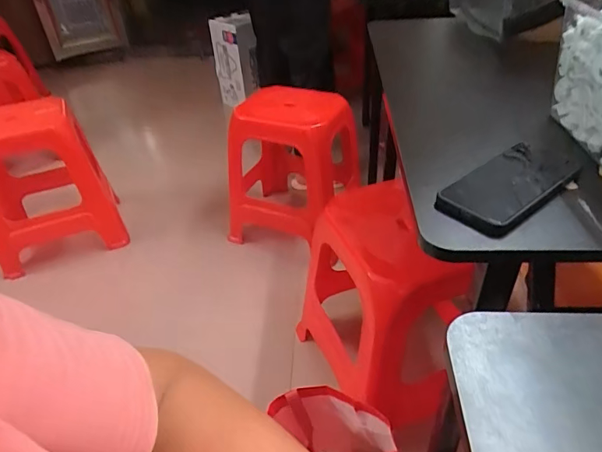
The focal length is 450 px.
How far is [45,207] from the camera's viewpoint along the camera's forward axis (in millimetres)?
1678

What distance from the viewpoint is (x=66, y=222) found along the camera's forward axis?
59.41 inches

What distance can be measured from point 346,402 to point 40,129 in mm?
1220

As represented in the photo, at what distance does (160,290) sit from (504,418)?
1.836 metres

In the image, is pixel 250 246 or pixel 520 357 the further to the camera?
pixel 250 246

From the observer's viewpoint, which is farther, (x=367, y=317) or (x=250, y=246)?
(x=250, y=246)

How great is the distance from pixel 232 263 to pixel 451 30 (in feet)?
3.844

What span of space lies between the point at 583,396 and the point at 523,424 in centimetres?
4.8

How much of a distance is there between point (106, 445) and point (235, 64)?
7.485 ft

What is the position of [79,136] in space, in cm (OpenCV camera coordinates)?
(-75.0, -30.4, 155.1)

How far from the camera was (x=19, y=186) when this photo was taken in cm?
166.9

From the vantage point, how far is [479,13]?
0.998 meters

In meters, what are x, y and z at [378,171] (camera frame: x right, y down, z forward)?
(0.320, -0.226, 1.880)

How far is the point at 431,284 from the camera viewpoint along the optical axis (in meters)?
0.745

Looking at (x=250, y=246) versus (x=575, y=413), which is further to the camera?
(x=250, y=246)

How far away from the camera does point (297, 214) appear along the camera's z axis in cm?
148.8

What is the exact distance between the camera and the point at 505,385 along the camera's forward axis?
29.8 centimetres

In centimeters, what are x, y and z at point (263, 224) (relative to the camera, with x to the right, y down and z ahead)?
(-12.9, -0.5, 156.7)

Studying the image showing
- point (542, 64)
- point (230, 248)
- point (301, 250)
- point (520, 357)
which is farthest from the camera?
point (230, 248)

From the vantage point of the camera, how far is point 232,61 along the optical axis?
2.261 metres

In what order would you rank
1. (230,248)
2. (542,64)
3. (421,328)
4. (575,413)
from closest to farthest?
(575,413)
(421,328)
(542,64)
(230,248)

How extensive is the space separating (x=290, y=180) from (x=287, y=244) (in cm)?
42.2

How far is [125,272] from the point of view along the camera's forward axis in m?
1.980
